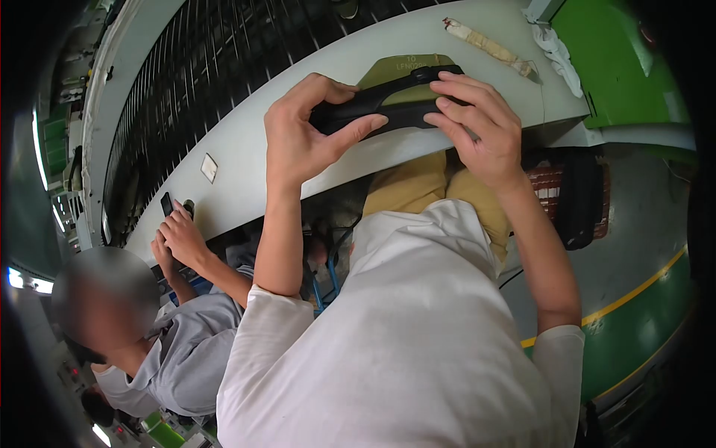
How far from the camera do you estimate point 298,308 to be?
1.148 ft

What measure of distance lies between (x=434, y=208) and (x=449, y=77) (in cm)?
27.9

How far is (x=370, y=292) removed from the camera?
0.929ft

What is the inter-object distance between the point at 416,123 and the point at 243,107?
0.345 metres

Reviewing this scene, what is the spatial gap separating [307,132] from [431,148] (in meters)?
0.184

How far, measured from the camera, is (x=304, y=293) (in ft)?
2.276

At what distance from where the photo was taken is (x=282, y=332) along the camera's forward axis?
0.917ft

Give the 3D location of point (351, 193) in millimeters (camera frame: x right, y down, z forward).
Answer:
(-29, -165, 1140)

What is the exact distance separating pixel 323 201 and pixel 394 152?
77.9 cm

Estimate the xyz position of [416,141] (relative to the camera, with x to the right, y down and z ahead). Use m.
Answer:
(0.086, -0.122, 0.305)

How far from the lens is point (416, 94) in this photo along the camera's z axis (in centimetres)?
22.1

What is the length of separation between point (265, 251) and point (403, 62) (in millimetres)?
325

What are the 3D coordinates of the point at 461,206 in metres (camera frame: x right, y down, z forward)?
(0.215, -0.041, 0.434)

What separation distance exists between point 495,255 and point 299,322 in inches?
16.06

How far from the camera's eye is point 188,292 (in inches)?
22.46

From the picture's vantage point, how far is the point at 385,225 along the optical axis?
43.9 cm

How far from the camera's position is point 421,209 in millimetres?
448

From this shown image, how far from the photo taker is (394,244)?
390 millimetres
